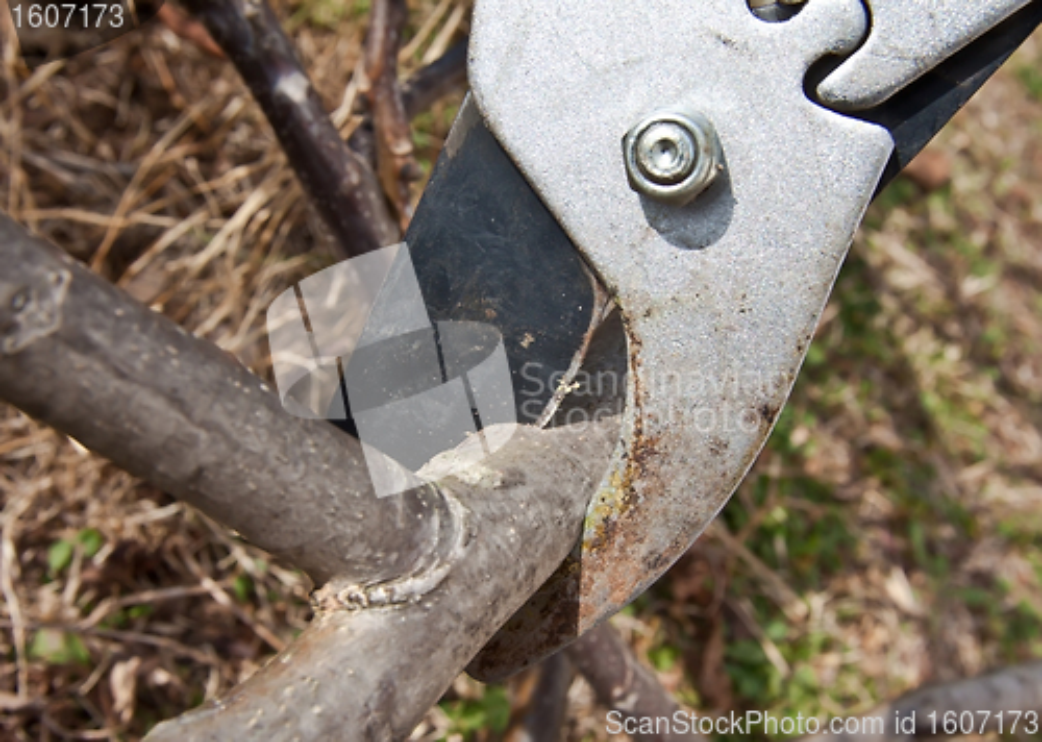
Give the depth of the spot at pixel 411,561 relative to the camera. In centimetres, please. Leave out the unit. 13.5
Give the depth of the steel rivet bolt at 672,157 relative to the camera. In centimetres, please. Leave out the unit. 16.1
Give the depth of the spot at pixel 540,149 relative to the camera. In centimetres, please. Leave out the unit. 17.0
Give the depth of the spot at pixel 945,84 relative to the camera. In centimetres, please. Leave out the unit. 17.8
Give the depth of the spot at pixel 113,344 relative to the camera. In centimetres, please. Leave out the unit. 11.2
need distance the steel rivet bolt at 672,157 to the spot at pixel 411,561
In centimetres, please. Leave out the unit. 6.5
